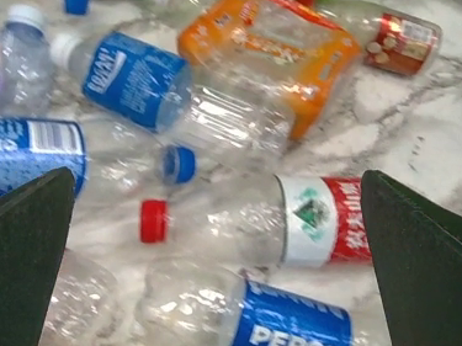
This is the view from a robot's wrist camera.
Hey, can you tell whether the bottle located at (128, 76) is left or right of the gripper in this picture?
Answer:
Left.
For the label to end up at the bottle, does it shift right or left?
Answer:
Left.
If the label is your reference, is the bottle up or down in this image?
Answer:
Up.
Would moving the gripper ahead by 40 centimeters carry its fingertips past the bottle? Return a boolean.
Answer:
True
